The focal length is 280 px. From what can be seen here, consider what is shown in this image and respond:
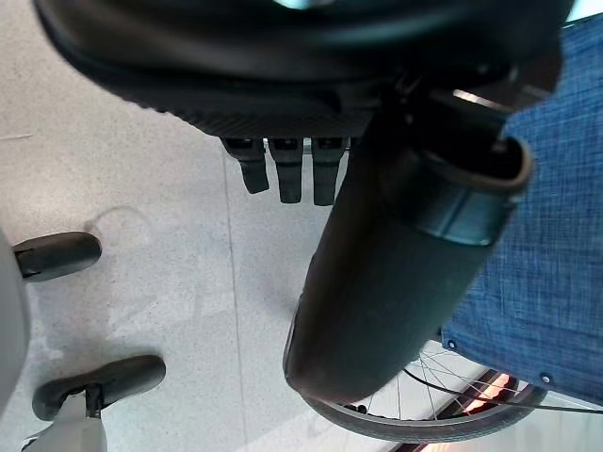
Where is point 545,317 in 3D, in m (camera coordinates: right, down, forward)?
(0.276, 0.098, 0.344)

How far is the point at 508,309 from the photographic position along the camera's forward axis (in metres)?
0.373

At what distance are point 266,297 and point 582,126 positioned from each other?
610 millimetres

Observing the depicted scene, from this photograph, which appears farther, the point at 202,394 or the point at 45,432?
the point at 202,394

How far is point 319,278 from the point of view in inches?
2.28

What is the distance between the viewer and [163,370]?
558 millimetres

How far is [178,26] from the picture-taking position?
4.2cm

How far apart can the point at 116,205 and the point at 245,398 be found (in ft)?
1.623

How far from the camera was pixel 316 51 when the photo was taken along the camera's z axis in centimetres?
4.5

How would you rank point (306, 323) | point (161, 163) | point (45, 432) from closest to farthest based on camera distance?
1. point (306, 323)
2. point (45, 432)
3. point (161, 163)

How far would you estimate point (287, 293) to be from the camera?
0.717 m

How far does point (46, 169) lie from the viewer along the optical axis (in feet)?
1.540

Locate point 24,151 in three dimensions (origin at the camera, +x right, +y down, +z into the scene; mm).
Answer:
(-468, -136, 453)

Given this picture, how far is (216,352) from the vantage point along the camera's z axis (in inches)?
24.46

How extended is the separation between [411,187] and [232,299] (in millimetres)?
643

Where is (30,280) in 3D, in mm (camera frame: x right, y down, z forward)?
(-446, 69, 444)

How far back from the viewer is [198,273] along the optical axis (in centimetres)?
59.7

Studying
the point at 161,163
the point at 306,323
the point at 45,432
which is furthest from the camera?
the point at 161,163

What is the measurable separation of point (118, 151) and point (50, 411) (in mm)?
455

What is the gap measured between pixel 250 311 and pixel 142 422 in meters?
0.281

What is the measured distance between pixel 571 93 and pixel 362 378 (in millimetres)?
391

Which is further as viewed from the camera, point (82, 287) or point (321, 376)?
point (82, 287)

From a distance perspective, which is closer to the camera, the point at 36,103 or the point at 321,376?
the point at 321,376
